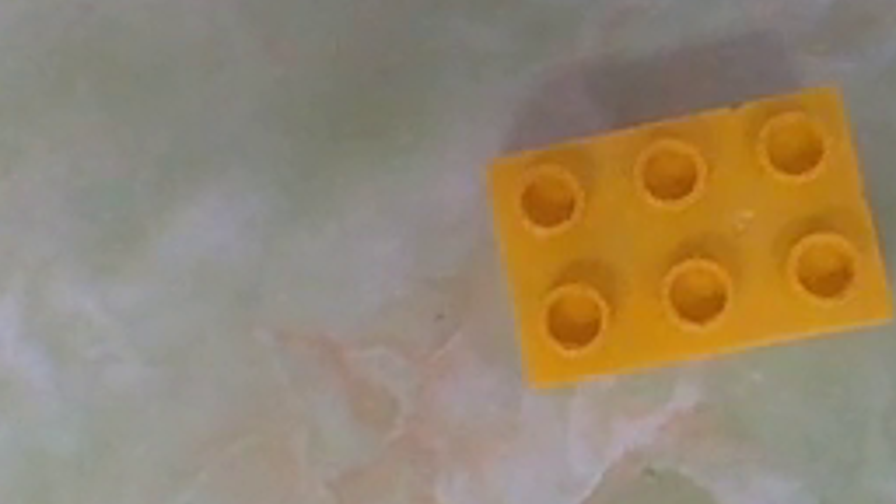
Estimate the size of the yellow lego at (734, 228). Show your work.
True size: about 4.7 cm
Endpoints: (509, 276), (865, 201)
Apparent size = sqrt((865 - 509)^2 + (276 - 201)^2) = 364 px
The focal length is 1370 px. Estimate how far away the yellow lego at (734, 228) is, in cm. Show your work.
Depth = focal length * true size / apparent size = 1370 * 4.7 / 364 = 17.7 cm
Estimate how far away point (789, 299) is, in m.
0.18
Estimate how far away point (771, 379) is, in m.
0.19
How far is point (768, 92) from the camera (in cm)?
19.9
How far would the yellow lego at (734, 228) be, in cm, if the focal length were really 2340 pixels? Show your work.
Depth = focal length * true size / apparent size = 2340 * 4.7 / 364 = 30.2 cm
